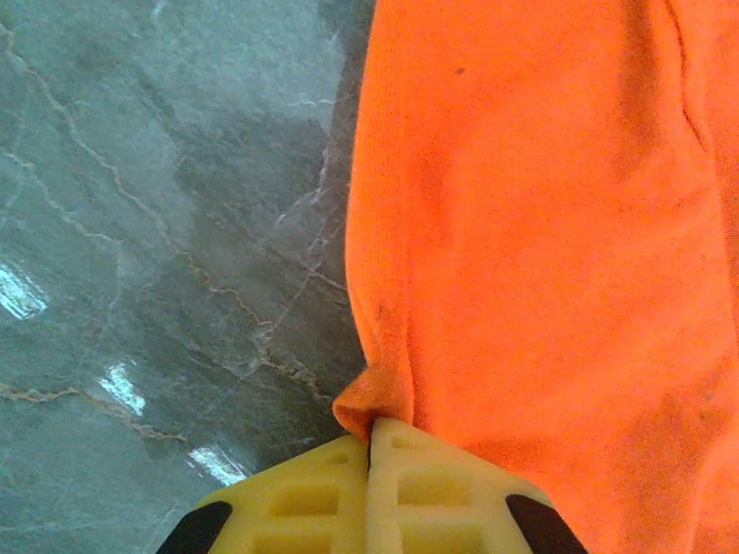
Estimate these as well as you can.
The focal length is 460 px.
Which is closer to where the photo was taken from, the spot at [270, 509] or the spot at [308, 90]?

the spot at [270, 509]

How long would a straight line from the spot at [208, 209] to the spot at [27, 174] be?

about 3.1 centimetres

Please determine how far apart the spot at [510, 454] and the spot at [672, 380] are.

about 5.1 centimetres

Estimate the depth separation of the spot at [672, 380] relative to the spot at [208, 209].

about 3.3 centimetres

